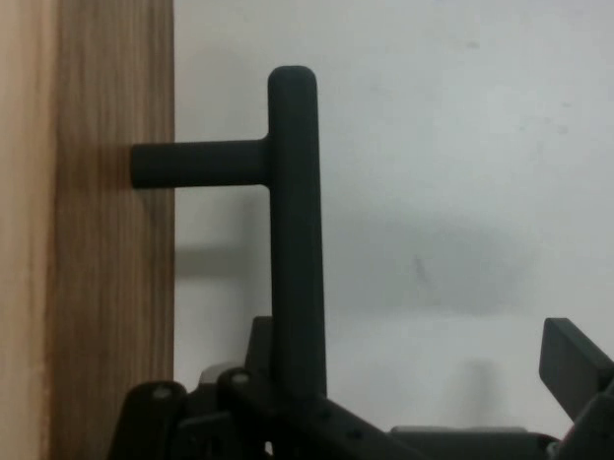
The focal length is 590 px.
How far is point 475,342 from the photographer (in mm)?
237

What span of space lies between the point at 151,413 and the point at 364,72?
17.8cm

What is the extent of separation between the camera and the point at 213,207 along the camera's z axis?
24.8 cm

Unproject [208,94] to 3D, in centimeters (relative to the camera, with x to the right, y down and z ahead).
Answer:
(-4.2, -5.8, 25.2)

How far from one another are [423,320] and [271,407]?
0.135 m

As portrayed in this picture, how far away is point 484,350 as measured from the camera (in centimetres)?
23.6

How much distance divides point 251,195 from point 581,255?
5.28 inches

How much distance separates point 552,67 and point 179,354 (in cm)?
19.1

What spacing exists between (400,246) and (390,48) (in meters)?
0.083

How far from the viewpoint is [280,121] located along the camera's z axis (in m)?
0.143

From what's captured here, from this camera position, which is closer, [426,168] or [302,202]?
[302,202]

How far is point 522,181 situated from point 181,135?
0.141 m

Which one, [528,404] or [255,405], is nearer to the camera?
[255,405]

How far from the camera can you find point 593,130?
0.242m

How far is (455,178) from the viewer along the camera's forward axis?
0.797ft

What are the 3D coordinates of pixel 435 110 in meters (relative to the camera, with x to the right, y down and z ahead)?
(0.053, -0.049, 0.246)

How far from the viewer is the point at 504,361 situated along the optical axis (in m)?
0.236

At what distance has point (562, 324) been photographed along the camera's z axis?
0.542ft

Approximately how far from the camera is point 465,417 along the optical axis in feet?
0.768

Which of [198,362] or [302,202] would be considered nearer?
[302,202]

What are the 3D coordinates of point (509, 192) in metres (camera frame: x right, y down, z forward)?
(0.081, -0.015, 0.241)
